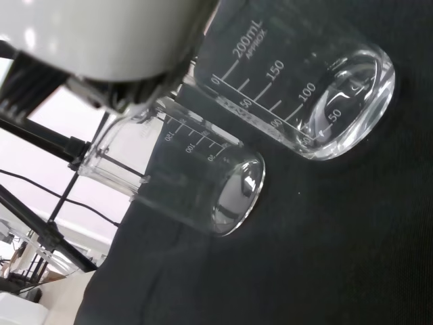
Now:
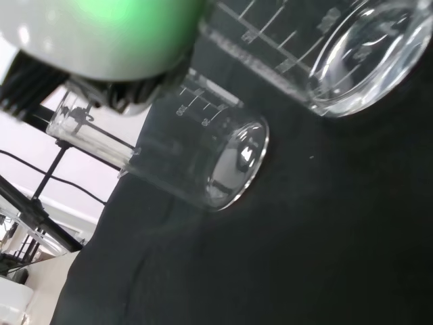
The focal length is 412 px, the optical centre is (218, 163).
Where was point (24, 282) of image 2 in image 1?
[37, 302]
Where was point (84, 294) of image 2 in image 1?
[101, 313]
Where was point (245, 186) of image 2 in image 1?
[246, 215]
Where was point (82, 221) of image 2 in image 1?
[91, 240]
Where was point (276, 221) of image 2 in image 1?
[272, 248]
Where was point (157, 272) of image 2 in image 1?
[170, 292]
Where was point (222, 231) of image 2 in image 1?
[227, 256]
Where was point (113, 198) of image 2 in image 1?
[125, 222]
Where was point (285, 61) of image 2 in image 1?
[275, 120]
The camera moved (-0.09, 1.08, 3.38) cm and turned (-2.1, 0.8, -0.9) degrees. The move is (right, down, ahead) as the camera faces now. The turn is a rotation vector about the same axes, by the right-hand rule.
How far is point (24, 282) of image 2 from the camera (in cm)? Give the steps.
In image 1: (37, 302)
Lens distortion: small
With the camera's turn undone = (37, 302) rotated by (2.1, -0.8, 0.9) degrees = (30, 283)
Shift in x = 30 - 24 = 6 px, too small to triangulate
Estimated depth ~ 91.0 cm
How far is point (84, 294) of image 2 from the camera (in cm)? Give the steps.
In image 1: (101, 313)
Lens distortion: small
With the camera's turn undone = (101, 313) rotated by (2.1, -0.8, 0.9) degrees = (94, 295)
Shift in x = 94 - 84 = 10 px
Pixels from centre = 94 - 218 = -124 px
Depth = (focal length * move right - pixels from centre * move ahead) / shift = (412 * (-0.09) - (-124) * 3.38) / 10 = (-37.08 - (-419.12)) / 10 = 382.04 / 10 = 38.2 cm
